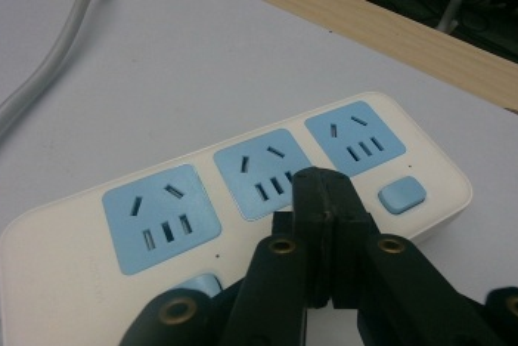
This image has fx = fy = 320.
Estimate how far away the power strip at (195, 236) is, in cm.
11.3
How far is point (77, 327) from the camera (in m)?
0.092
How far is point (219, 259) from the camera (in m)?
0.106
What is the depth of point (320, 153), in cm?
13.5
